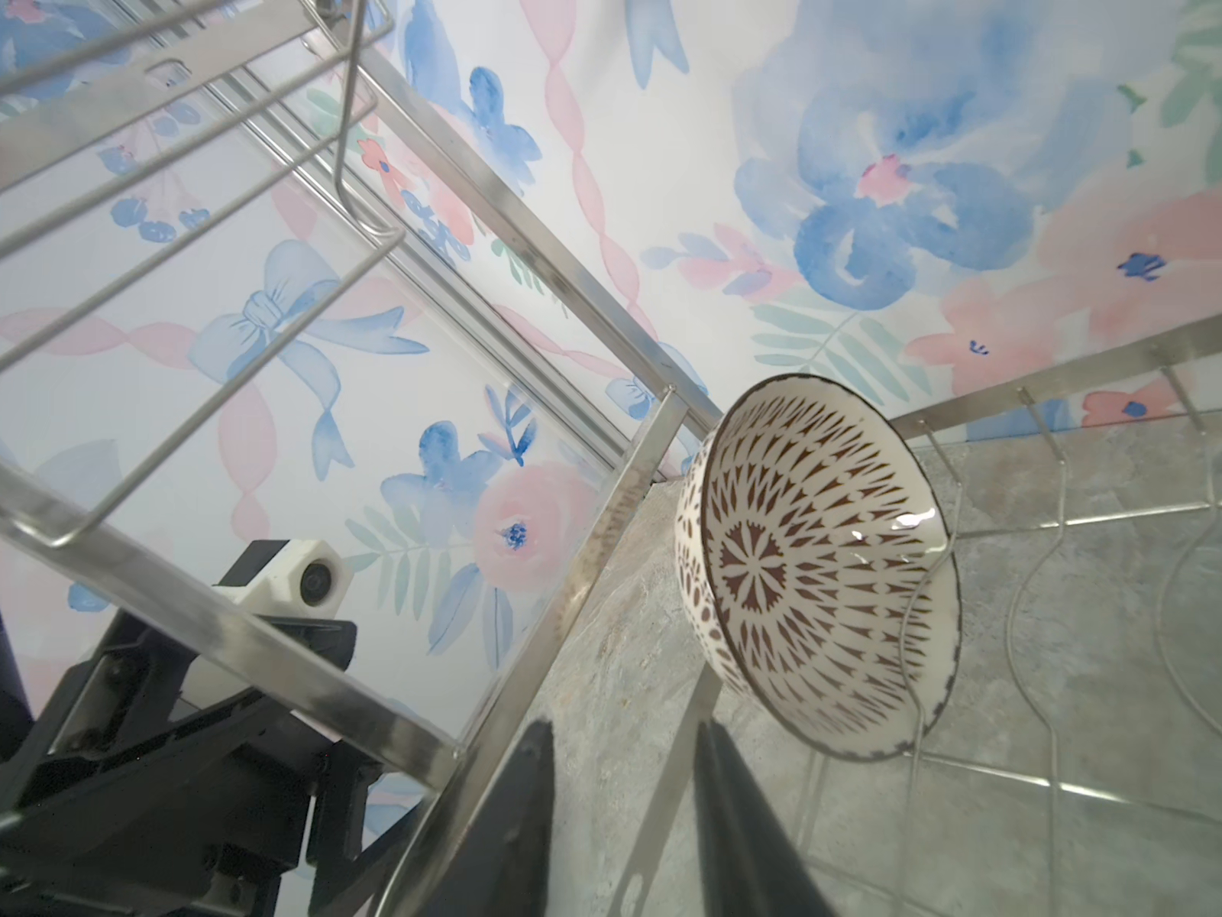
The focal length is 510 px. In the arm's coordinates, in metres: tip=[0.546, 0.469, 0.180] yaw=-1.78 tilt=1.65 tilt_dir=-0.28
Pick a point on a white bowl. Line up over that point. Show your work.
White bowl: at (812, 533)
Spot straight below the gripper: below the picture
Offset right in the picture ≈ 0.044 m
Offset up in the picture ≈ 0.100 m
Picture right, in the arm's axes = (cos(yaw), sin(yaw)) = (cos(-1.78), sin(-1.78)) = (-0.208, -0.978)
Picture up, in the arm's axes = (-sin(yaw), cos(yaw)) = (0.978, -0.208)
Move = offset right × picture right + offset up × picture up = 0.044 × (-0.208, -0.978) + 0.100 × (0.978, -0.208) = (0.089, -0.064) m
New position = tip + move = (0.546, 0.469) + (0.089, -0.064) = (0.635, 0.405) m
Distance to move = √(0.089² + (-0.064)²) = 0.110 m
Lined up already (within 0.02 m)? 0.110 ≥ 0.02, so no
